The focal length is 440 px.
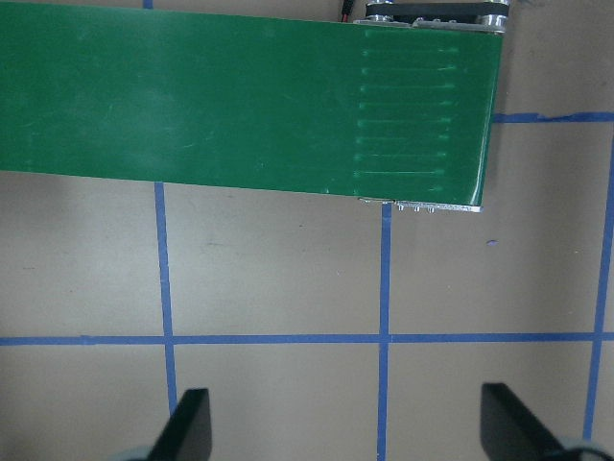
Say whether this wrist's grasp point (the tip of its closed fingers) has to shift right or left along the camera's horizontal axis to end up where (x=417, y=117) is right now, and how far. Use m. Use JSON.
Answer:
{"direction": "right", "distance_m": 0.084}

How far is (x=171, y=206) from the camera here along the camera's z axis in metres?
0.485

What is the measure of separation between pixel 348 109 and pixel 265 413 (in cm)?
36.0

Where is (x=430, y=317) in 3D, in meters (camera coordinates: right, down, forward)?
(0.133, 0.102, 0.504)

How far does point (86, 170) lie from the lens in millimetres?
408

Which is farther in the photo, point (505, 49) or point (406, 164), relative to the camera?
point (505, 49)

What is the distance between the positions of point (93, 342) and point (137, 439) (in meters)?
0.131

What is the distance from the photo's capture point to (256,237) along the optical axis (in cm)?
49.0

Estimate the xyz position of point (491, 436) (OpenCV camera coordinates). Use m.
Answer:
(0.055, 0.065, 0.137)

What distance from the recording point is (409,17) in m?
0.404

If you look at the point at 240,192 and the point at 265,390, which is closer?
the point at 240,192

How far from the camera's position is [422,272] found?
0.495 metres

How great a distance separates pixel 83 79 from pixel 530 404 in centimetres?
58.8

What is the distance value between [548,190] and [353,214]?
0.696 ft

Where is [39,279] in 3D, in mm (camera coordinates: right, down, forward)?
(-308, 58, 498)

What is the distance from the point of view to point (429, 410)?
0.523 metres

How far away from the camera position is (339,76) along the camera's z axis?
39.5 cm

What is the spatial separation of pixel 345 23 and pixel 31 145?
1.005ft

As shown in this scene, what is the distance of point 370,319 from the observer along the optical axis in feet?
1.655

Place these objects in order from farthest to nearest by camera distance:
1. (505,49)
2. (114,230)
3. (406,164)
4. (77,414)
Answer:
(77,414) → (114,230) → (505,49) → (406,164)

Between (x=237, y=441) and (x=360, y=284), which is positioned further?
(x=237, y=441)

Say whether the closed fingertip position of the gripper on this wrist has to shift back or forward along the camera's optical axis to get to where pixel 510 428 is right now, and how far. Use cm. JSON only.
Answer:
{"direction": "back", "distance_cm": 3.7}

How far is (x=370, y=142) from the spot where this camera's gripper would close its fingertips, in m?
0.282

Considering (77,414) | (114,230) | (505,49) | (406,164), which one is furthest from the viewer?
(77,414)

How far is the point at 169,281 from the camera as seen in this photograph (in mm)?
499

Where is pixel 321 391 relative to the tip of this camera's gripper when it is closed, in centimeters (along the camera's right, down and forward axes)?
(0.0, 13.2, 36.0)

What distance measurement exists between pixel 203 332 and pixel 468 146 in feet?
1.135
